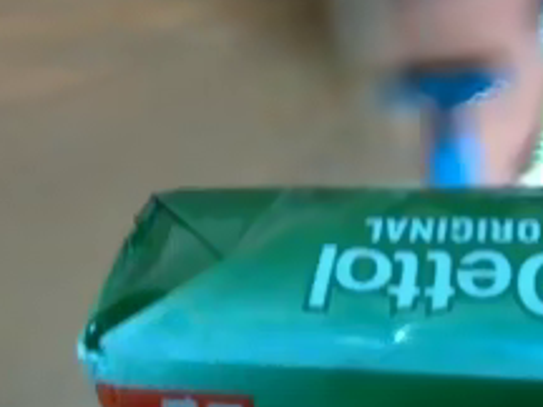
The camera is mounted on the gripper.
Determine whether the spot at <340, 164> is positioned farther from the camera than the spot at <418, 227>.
yes
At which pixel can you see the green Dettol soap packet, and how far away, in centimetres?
<446, 360>, 5.7 cm
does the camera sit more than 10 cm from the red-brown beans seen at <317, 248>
The camera can't see the red-brown beans from here.
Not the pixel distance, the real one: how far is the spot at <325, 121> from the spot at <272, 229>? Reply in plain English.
Approximately 22.1 cm.
